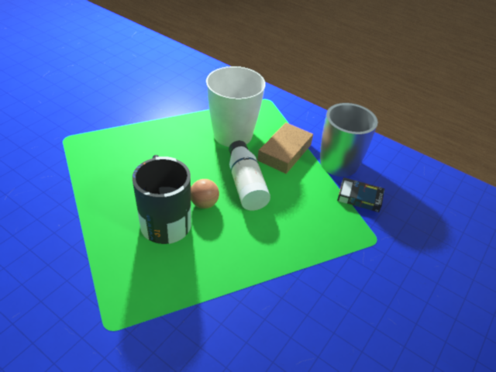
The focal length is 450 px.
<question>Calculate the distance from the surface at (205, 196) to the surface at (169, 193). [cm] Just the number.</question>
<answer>9.0</answer>
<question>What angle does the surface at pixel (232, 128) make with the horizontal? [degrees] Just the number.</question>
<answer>82</answer>
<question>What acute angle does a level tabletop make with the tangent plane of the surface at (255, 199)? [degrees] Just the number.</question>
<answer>90</answer>
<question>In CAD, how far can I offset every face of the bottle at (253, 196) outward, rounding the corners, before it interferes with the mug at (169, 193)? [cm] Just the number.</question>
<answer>7.3</answer>
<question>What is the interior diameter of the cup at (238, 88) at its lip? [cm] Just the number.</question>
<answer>9.0</answer>
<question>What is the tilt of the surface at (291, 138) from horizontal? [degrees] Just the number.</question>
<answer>0</answer>
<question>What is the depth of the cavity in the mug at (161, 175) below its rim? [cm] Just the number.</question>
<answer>8.8</answer>
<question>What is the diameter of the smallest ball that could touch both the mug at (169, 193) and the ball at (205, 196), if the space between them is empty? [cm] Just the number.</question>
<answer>0.9</answer>
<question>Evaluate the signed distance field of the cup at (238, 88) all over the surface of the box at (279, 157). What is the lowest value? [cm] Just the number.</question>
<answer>3.2</answer>
